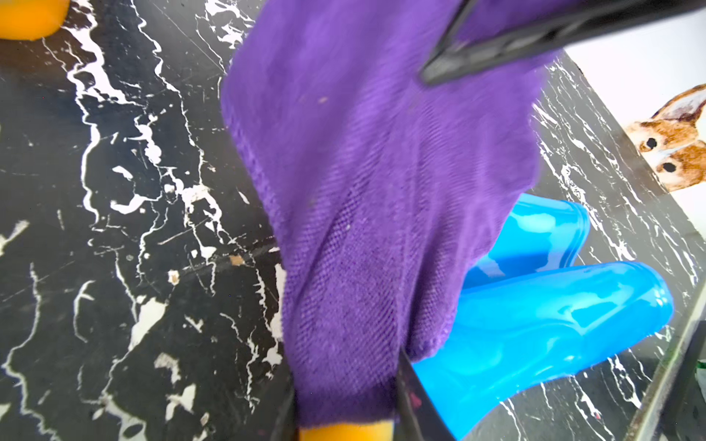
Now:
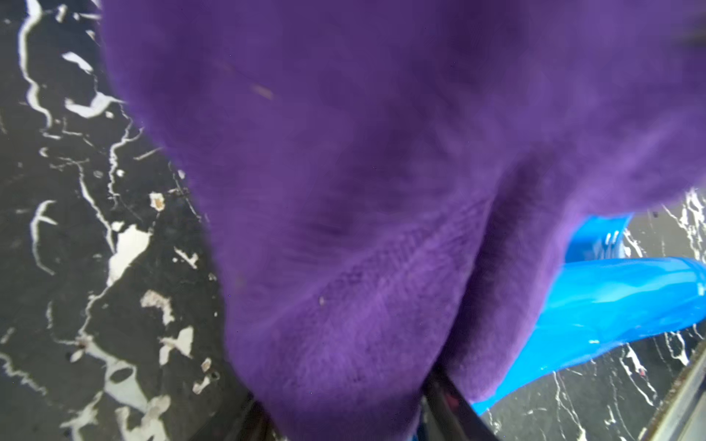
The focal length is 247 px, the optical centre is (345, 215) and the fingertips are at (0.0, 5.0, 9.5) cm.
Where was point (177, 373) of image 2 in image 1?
[179, 428]
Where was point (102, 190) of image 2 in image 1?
[132, 270]
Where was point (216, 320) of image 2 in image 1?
[215, 377]
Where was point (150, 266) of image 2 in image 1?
[164, 332]
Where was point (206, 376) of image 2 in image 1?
[204, 429]
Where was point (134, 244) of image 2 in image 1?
[152, 313]
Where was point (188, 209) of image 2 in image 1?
[198, 283]
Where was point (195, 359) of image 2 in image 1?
[195, 414]
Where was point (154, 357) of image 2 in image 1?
[162, 413]
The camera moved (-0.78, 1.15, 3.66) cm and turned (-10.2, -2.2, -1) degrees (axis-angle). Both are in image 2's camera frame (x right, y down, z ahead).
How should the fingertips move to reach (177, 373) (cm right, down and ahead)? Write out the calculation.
In image 1: (179, 428)
Lens distortion: small
Corrected for the turn = (179, 428) rotated by (10.2, 2.2, 1) degrees = (208, 355)
Shift in x = 208 - 177 = 31 px
Pixels from centre = 208 - 345 = -137 px
Depth = (focal length * move right - pixels from centre * move ahead) / shift = (247 * (-0.78) - (-137) * 3.66) / 31 = (-192.66 - (-501.42)) / 31 = 308.76 / 31 = 10.0 cm
Right of the camera ≈ -6.8 cm
Down from the camera ≈ 6.0 cm
From the fingertips = (right, down, depth) - fingertips = (-6.8, 6.0, 10.0) - (0.0, 5.0, 9.5) = (-6.8, 1.0, 0.5) cm
If I closed now, would that point be between the fingertips? no
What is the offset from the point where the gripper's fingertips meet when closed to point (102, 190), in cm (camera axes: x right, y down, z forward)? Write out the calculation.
In image 1: (132, 270)
Lens distortion: small
Corrected for the turn = (132, 270) rotated by (10.2, 2.2, 1) degrees = (152, 221)
Shift in x = 152 - 102 = 50 px
Pixels from centre = 152 - 345 = -193 px
Depth = (focal length * move right - pixels from centre * move ahead) / shift = (247 * (-0.78) - (-193) * 3.66) / 50 = (-192.66 - (-706.38)) / 50 = 513.72 / 50 = 10.3 cm
Right of the camera = (x - centre x) * depth / focal length = (102 - 345) * 10.3 / 247 = -10.1 cm
Down from the camera = (y - centre y) * depth / focal length = (190 - 215) * 10.3 / 247 = -1.0 cm
From the fingertips = (right, down, depth) - fingertips = (-10.1, -1.0, 10.3) - (0.0, 5.0, 9.5) = (-10.1, -6.0, 0.8) cm
If I closed now, would that point be between the fingertips? no
